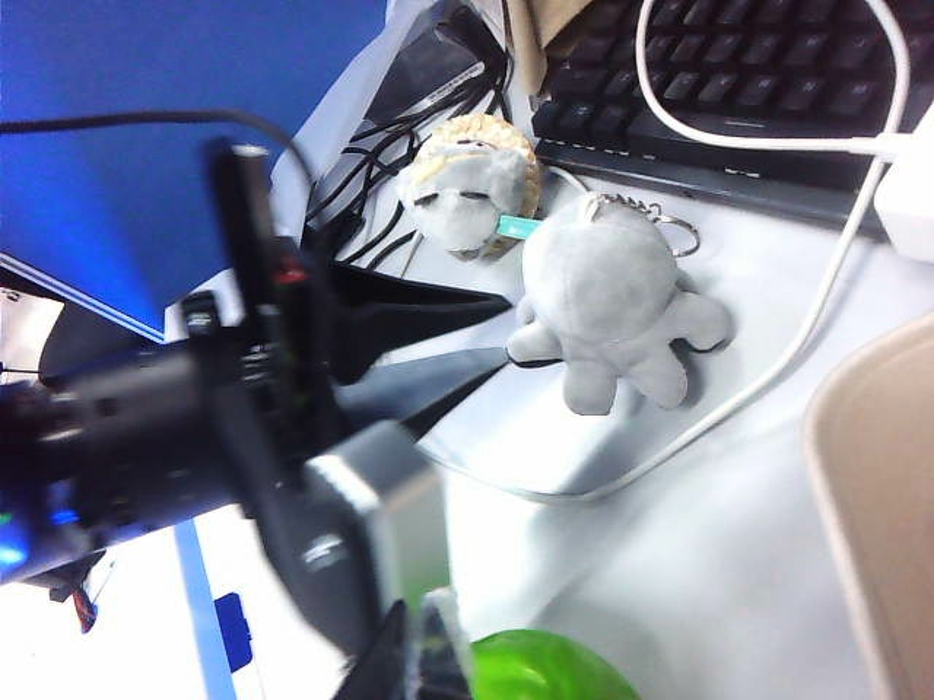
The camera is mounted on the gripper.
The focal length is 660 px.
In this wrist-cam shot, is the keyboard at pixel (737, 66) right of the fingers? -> Yes
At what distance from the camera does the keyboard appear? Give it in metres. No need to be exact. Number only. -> 0.27
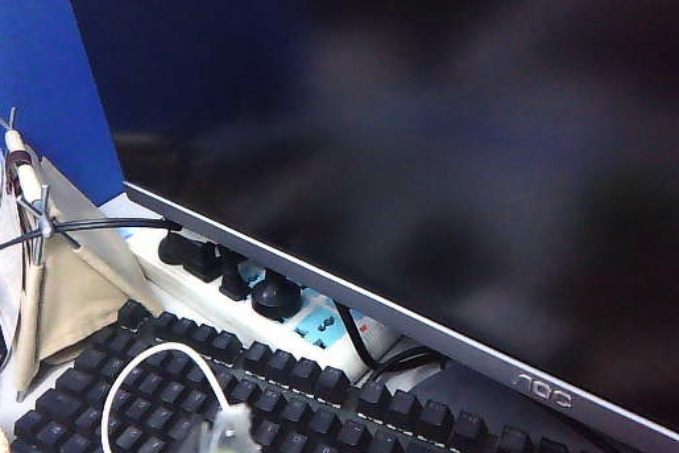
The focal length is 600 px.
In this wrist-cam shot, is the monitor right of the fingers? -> Yes
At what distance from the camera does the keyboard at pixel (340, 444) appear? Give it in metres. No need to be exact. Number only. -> 0.35
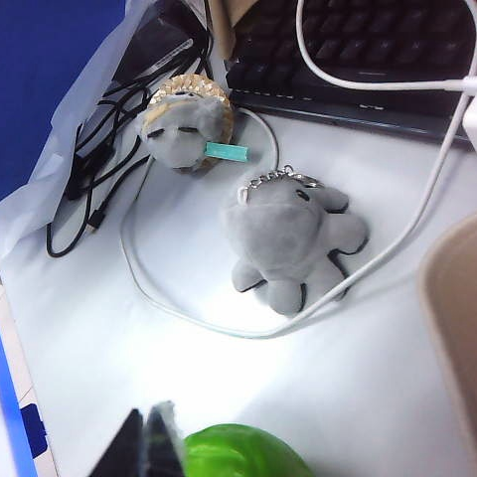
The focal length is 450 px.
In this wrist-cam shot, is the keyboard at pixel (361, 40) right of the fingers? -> Yes
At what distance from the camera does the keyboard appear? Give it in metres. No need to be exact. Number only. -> 0.27
